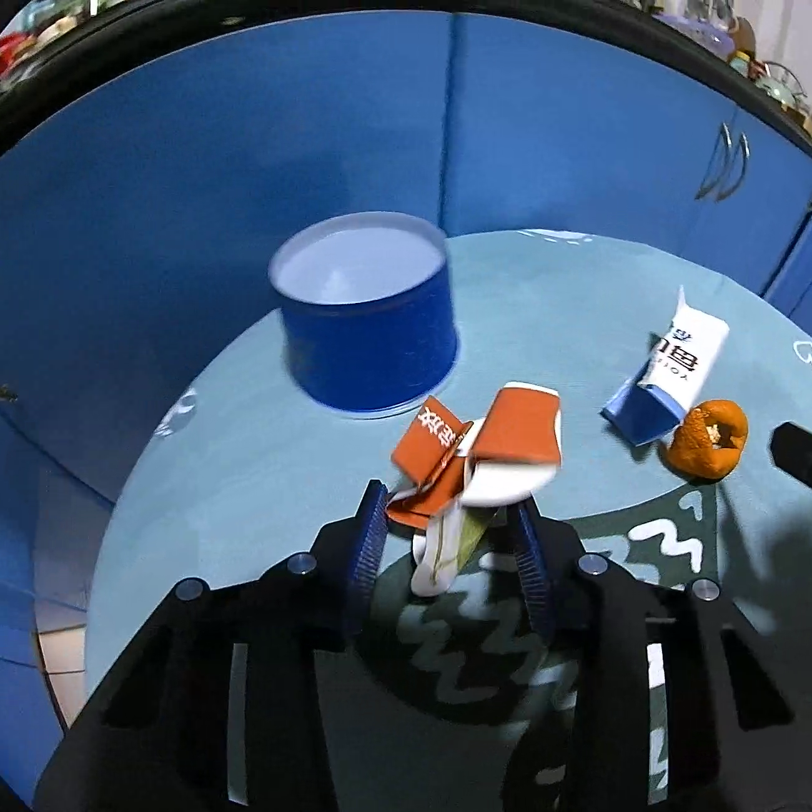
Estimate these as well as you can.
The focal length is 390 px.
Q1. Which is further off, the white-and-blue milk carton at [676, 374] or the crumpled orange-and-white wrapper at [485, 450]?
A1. white-and-blue milk carton

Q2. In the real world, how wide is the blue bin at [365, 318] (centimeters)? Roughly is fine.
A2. 7

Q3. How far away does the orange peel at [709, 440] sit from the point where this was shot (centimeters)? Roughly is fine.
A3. 13

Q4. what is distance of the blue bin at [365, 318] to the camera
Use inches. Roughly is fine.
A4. 5

